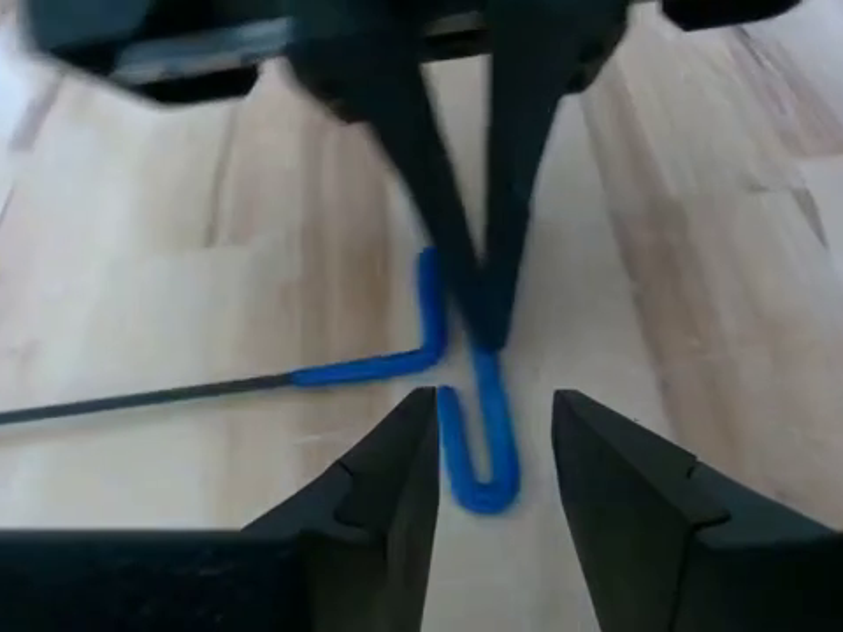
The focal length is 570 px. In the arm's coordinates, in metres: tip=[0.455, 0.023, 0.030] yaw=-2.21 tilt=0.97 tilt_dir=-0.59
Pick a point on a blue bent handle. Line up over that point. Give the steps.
Blue bent handle: at (487, 495)
Spot straight below the gripper: (497, 473)
Error right in the image ≈ -0.002 m
Error up in the image ≈ -0.005 m
Image right, in the arm's axes = (cos(yaw), sin(yaw)) = (cos(-2.21), sin(-2.21)) = (-0.597, -0.803)
Image up, in the arm's axes = (-sin(yaw), cos(yaw)) = (0.803, -0.597)
Move = error right × image right + error up × image up = -0.002 × (-0.597, -0.803) + (-0.005) × (0.803, -0.597) = (-0.003, 0.005) m
New position = tip + move = (0.455, 0.023) + (-0.003, 0.005) = (0.452, 0.028) m
Length of the move = √((-0.003)² + 0.005²) = 0.006 m
Lined up already (within 0.02 m)? 0.006 < 0.02, so yes
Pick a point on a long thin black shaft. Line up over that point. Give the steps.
Long thin black shaft: at (69, 409)
Spot straight below the gripper: (497, 473)
Error right in the image ≈ -0.113 m
Error up in the image ≈ 0.019 m
Image right, in the arm's axes = (cos(yaw), sin(yaw)) = (cos(-2.21), sin(-2.21)) = (-0.597, -0.803)
Image up, in the arm's axes = (-sin(yaw), cos(yaw)) = (0.803, -0.597)
Move = error right × image right + error up × image up = -0.113 × (-0.597, -0.803) + 0.019 × (0.803, -0.597) = (0.083, 0.079) m
New position = tip + move = (0.455, 0.023) + (0.083, 0.079) = (0.538, 0.102) m
Length of the move = √(0.083² + 0.079²) = 0.115 m
Lined up already (within 0.02 m)? 0.115 ≥ 0.02, so no
